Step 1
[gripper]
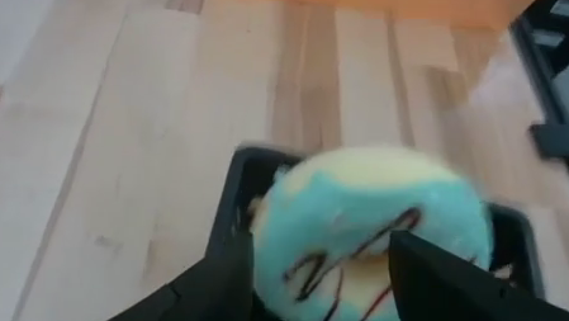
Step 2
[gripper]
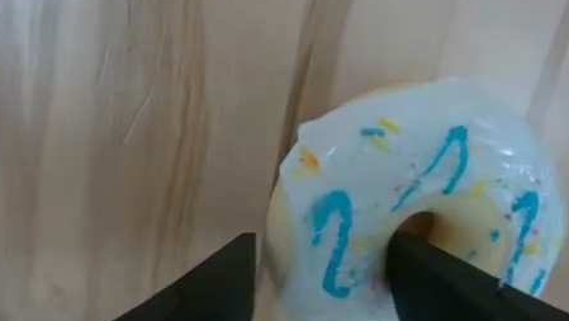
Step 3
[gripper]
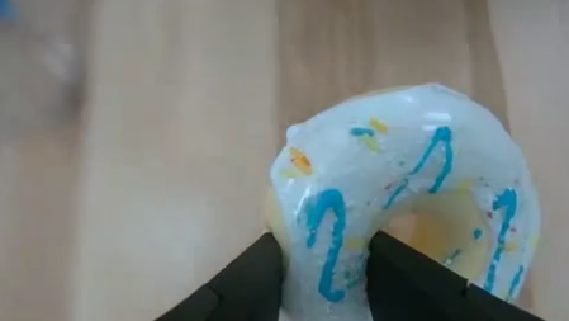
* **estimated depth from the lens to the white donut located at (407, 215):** 0.10 m
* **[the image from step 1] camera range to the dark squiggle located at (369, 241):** 0.11 m
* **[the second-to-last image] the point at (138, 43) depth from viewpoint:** 0.10 m
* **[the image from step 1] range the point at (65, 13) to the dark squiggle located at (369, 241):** 0.24 m
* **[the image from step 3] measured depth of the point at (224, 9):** 0.20 m
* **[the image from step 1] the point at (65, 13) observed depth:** 0.25 m
